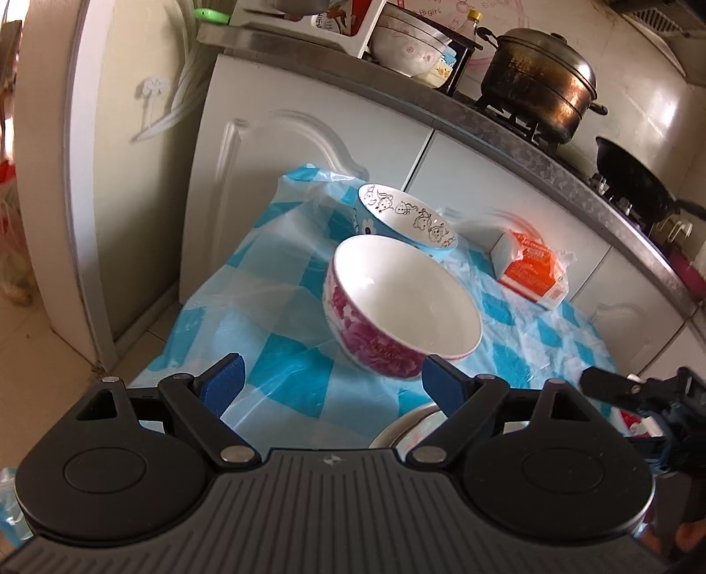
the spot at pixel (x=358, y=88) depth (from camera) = 41.7 cm
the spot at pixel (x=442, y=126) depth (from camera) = 42.0 cm
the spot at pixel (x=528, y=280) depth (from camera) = 42.2 cm
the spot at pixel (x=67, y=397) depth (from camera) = 49.3 cm
